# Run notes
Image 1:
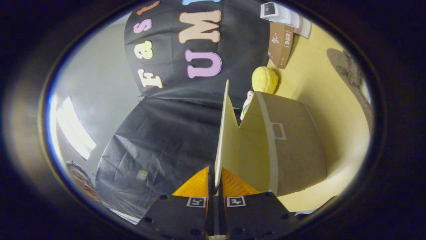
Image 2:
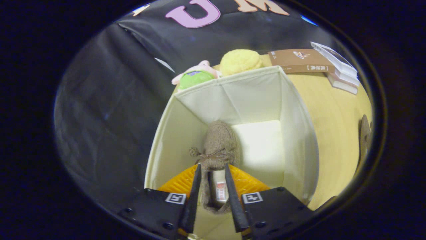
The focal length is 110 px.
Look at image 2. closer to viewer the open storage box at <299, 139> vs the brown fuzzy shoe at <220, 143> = The open storage box.
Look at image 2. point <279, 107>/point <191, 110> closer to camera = Point <279, 107>.
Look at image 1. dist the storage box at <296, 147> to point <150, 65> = 1227 mm.
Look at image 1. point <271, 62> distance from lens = 453 mm.
